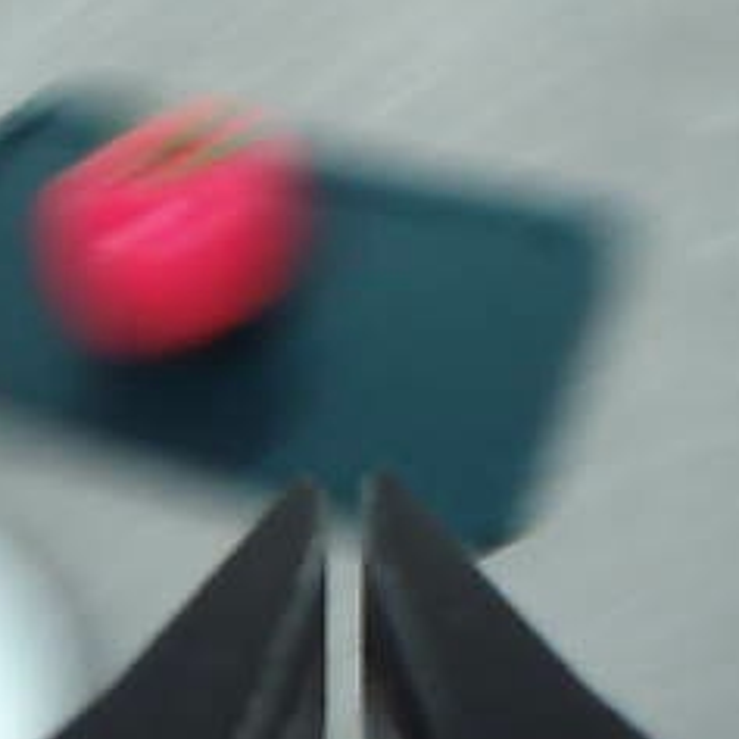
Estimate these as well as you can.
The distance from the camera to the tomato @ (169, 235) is 45 centimetres.
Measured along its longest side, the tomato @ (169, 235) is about 11 centimetres.
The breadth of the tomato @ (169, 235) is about 8 centimetres.
